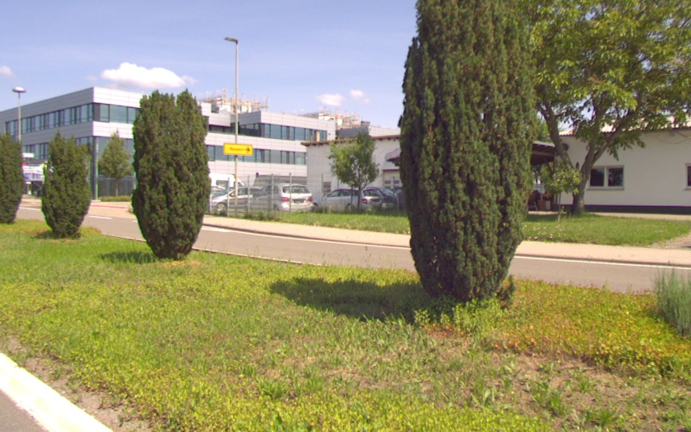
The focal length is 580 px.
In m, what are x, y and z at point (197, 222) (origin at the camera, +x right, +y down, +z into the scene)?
(-2.79, 0.12, 11.21)

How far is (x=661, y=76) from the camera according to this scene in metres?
17.4

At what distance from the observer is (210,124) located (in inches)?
457

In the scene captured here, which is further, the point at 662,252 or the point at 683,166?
the point at 683,166

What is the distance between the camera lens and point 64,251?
1458cm

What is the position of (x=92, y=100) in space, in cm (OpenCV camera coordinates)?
(-3347, -1497, 7774)

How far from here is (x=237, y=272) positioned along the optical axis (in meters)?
10.1

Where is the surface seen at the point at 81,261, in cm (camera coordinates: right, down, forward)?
(-550, 90, 1252)

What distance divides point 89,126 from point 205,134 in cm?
7403

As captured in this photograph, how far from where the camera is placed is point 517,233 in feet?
18.7

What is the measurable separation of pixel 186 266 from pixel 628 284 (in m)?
7.71

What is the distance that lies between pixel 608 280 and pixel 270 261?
627cm

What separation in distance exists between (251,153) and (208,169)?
657 inches

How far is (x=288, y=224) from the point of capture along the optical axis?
23.3 metres

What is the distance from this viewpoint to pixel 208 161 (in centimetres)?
1138

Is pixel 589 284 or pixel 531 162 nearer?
pixel 531 162

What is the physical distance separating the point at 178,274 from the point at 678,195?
83.9 ft

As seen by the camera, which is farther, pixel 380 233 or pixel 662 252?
pixel 380 233

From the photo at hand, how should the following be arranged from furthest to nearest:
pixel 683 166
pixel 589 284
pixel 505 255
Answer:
pixel 683 166
pixel 589 284
pixel 505 255

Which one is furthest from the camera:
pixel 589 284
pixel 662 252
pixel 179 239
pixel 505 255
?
pixel 662 252

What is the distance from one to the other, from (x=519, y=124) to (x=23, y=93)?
196 feet

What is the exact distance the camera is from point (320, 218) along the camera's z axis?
22457 millimetres

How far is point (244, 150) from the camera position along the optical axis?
27.7 meters
